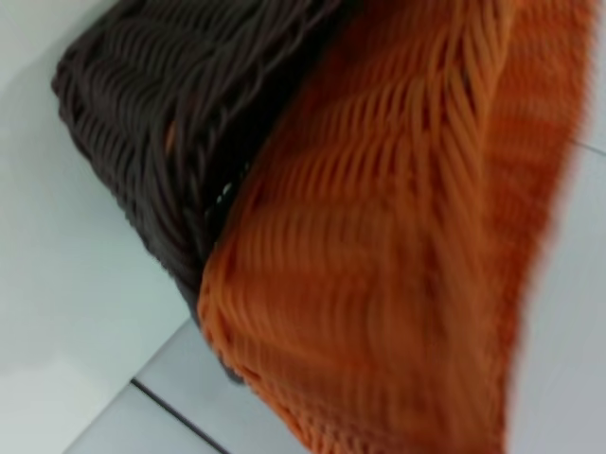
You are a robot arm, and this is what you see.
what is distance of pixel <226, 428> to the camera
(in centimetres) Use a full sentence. Measured from the camera, pixel <226, 428> is 39.6 centimetres away.
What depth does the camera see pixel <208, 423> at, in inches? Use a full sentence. The distance between the lens and pixel <208, 423> is 15.6 inches.
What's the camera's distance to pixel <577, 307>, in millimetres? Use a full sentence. Pixel <577, 307> sits 473 millimetres from the camera.
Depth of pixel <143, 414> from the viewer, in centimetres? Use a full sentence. The camera sees pixel <143, 414> at a depth of 39.5 centimetres.
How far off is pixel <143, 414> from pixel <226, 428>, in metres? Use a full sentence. The distance from pixel <226, 428> to pixel <143, 414> is 0.057 metres.
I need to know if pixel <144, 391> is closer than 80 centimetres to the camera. Yes.
